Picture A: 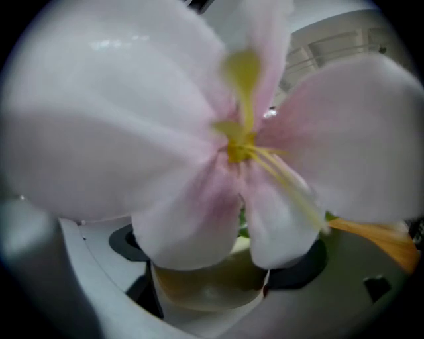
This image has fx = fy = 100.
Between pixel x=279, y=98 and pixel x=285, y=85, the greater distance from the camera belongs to pixel x=279, y=98.
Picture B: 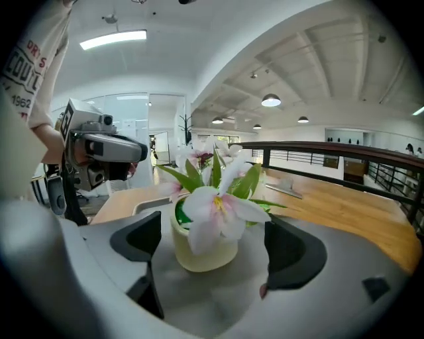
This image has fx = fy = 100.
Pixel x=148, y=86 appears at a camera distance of 1.80 m.
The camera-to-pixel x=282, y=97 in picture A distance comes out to 3.06 m.
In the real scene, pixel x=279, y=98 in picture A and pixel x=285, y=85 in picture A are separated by 0.74 m, point to point.
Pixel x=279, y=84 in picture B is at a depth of 2.75 m.
